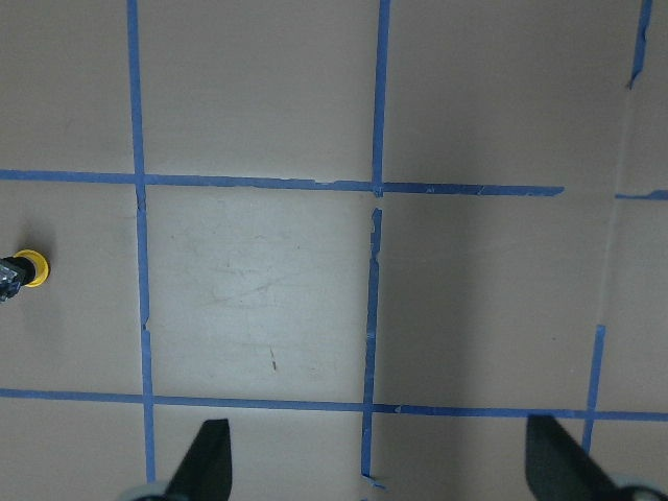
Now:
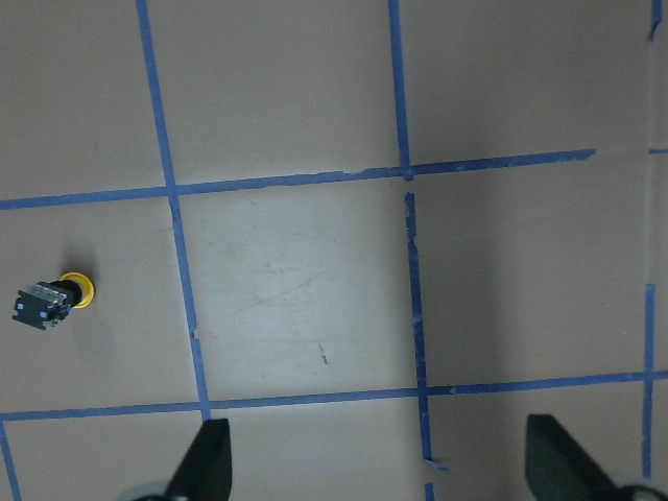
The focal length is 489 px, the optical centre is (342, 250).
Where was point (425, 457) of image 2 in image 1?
[363, 474]
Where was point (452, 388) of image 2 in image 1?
[397, 408]
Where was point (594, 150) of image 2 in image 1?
[562, 188]
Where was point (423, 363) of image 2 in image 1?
[372, 380]
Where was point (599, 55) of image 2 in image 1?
[574, 98]
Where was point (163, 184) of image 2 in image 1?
[132, 171]
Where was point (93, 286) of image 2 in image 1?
[48, 266]
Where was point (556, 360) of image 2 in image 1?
[503, 391]
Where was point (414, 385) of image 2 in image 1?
[360, 401]
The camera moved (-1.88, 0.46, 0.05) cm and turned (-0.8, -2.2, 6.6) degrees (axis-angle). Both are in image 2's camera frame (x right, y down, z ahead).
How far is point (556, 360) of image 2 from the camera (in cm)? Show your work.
Same point in image 1: (503, 391)
Lens distortion: small
Corrected for the turn = (503, 391) rotated by (0.8, 2.2, -6.6) degrees = (538, 365)
Parallax in x = 538 - 556 = -18 px
Pixels from centre = 538 - 342 = 196 px
Depth = (focal length · move right - pixels from centre · move ahead) / parallax = (489 · (-1.88) - 196 · 0.05) / (-18) = (-919.32 - 9.8) / (-18) = -929.12 / (-18) = 51.6 cm
